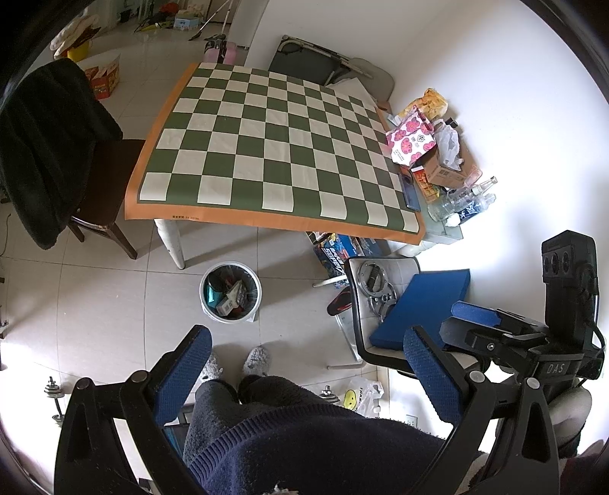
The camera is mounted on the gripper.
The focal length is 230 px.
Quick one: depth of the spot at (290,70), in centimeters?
115.5 cm
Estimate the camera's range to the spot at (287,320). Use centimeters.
120.3 cm
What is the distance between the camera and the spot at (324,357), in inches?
47.8 in
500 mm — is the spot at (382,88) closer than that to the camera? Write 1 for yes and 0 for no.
0
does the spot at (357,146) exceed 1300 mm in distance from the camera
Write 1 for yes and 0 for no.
0
